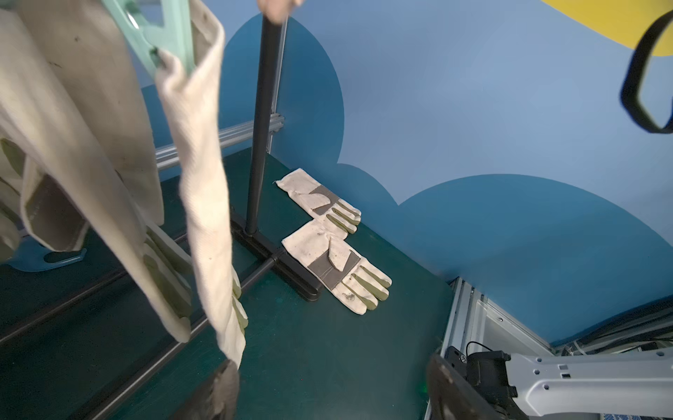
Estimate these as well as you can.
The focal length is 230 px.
fingertip distance (the glove @ (x=356, y=282)) ... 444 millimeters.
